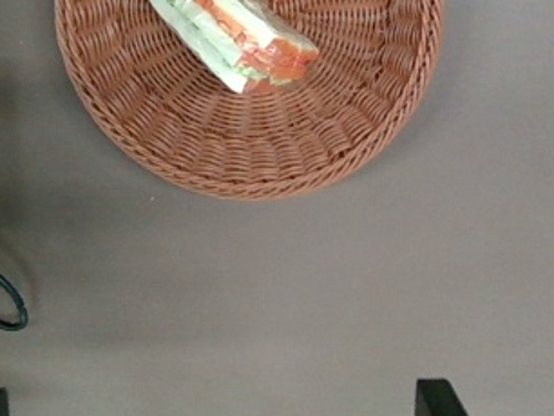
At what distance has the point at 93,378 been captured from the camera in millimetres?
716

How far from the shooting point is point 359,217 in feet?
2.095

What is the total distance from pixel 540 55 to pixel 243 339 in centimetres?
37.8

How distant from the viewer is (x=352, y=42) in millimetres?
565

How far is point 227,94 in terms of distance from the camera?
0.585 metres

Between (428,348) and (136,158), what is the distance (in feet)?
1.091

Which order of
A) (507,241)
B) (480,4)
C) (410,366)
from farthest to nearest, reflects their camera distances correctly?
(410,366) > (507,241) > (480,4)

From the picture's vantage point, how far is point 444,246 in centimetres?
64.5

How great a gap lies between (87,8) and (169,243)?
0.743 feet

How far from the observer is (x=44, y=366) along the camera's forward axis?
0.713 meters

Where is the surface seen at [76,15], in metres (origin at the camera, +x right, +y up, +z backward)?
(-0.153, 0.148, -0.532)

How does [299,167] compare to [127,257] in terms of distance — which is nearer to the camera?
[299,167]

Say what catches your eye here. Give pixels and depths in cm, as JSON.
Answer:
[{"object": "sandwich", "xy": [225, 17], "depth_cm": 47.4}]

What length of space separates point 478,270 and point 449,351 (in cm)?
8.9

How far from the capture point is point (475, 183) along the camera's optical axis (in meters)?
0.621

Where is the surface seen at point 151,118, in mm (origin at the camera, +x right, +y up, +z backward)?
(-103, 75, -583)

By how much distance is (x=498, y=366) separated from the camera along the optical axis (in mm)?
690

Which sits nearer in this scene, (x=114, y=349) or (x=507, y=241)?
(x=507, y=241)
